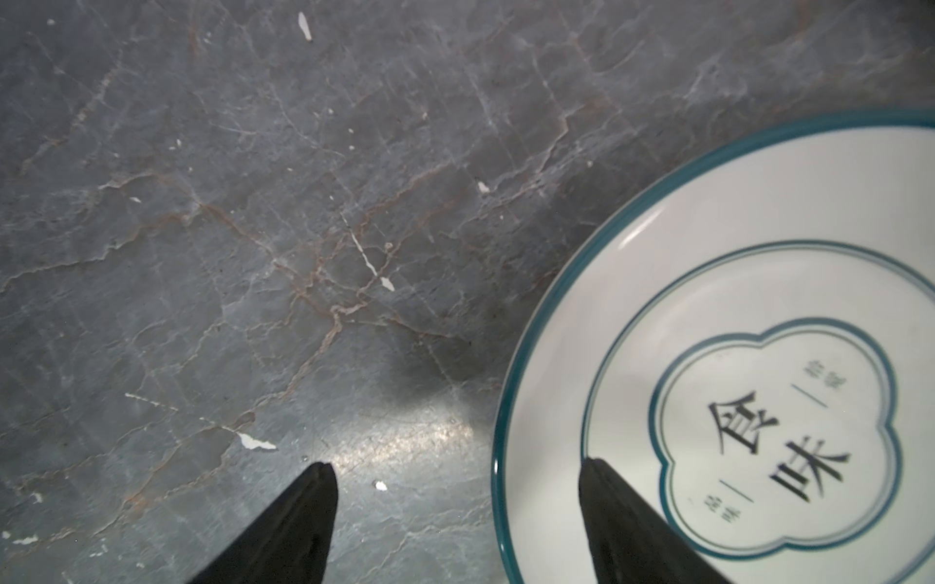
- jaw alignment to the white plate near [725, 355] (cm; positive means right and down): (9.4, -1.8)
- fingertips to the white plate along approach axis (cm): 2.9
